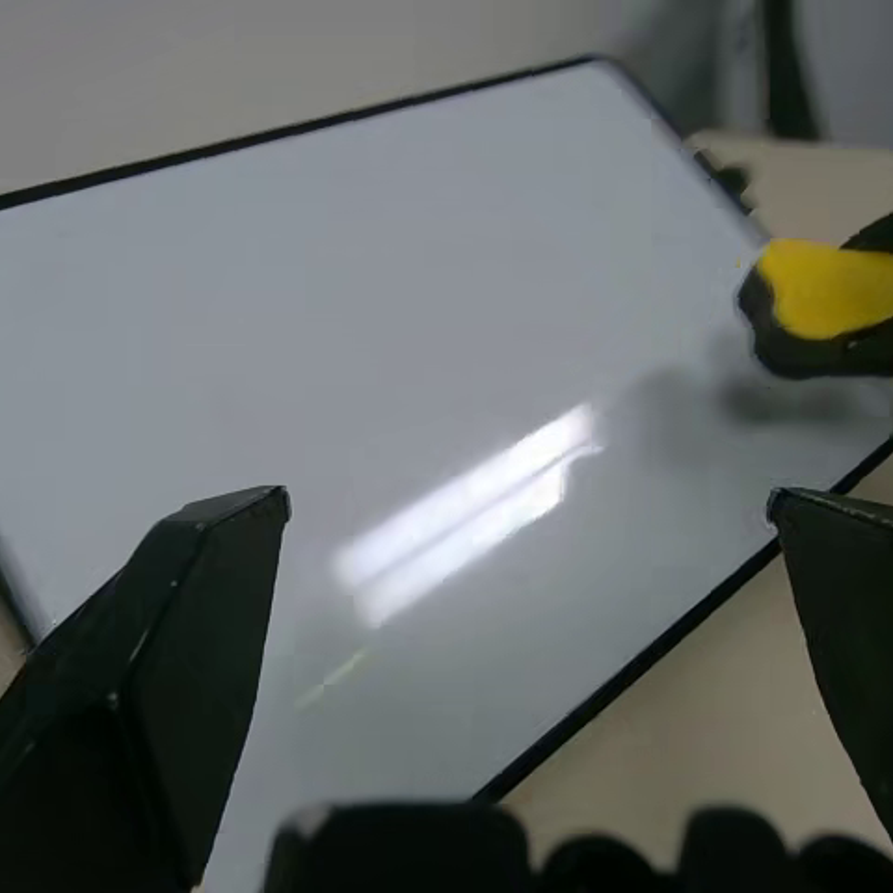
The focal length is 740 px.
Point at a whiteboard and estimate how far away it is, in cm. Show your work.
Pixel: (445, 317)
Edge pixels: (221, 151), (587, 696)
Span in pixels = √((587 − 221)² + (696 − 151)²) = 656 px
True span ≈ 19.1 cm
Depth = focal length × true span / span in pixels = 740 × 19.1 / 656 = 21.5 cm
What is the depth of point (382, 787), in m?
0.16
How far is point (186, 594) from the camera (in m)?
0.07
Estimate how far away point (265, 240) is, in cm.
21.4
